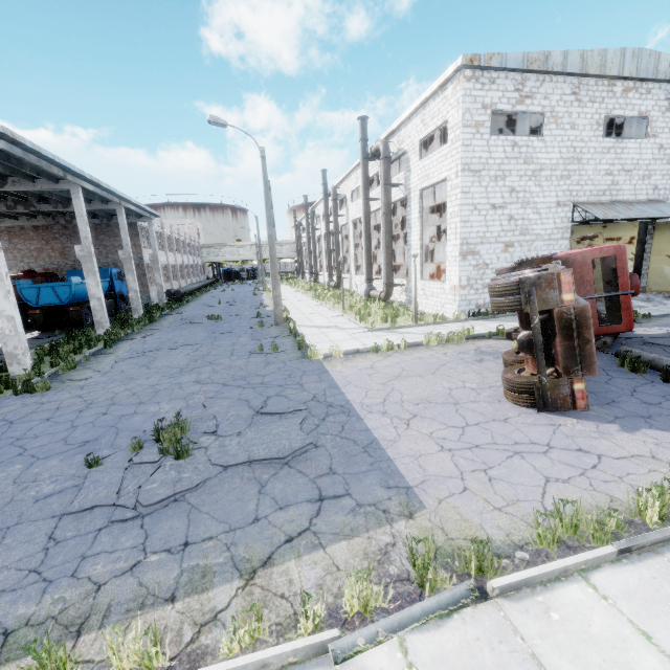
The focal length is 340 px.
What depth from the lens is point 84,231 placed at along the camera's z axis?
17.4 metres

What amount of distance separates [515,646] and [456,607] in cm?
51

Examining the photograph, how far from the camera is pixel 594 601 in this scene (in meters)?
3.15

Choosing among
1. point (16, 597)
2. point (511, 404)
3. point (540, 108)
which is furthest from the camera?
point (540, 108)

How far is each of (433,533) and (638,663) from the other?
185 centimetres

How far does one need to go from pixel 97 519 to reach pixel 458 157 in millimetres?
17616

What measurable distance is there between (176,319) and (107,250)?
13.5 m

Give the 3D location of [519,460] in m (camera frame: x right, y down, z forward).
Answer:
(2.94, 1.99, 5.33)

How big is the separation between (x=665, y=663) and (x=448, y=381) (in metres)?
6.29

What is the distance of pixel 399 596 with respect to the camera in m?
3.31

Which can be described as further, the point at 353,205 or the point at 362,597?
the point at 353,205

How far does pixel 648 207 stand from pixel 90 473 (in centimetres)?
2500

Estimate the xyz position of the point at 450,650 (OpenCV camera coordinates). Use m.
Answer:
(0.98, 2.67, 2.83)

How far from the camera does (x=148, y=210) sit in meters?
26.6

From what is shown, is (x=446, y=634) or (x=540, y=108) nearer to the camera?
(x=446, y=634)

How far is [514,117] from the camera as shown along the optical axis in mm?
20250

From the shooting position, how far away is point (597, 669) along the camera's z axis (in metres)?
2.65

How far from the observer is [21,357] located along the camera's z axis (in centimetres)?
1179

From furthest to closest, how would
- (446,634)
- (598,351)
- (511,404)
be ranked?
(598,351), (511,404), (446,634)

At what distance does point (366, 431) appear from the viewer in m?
6.49

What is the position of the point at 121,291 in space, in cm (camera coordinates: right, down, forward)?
(-1730, -353, 2720)

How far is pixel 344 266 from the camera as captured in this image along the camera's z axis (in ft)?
122
